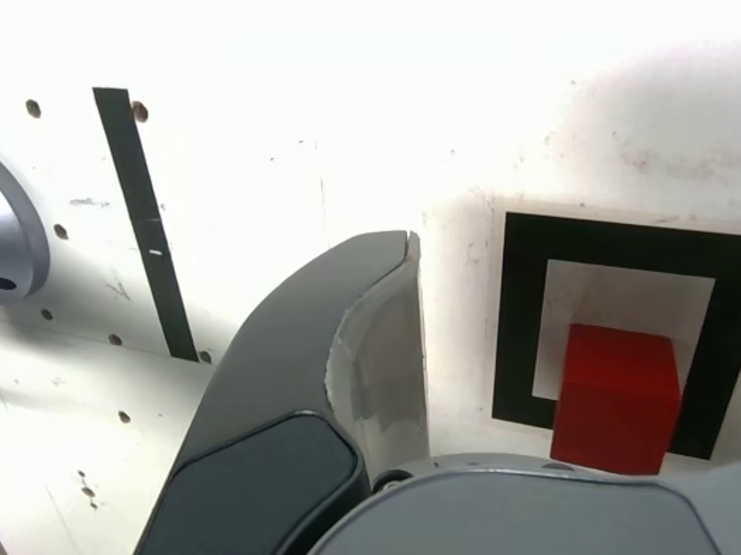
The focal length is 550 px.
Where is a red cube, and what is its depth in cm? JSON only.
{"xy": [619, 406], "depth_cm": 19.6}
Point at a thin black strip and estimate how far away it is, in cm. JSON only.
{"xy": [111, 100], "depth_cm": 24.9}
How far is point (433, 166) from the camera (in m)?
0.217
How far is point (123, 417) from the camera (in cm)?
36.7
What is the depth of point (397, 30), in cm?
19.6
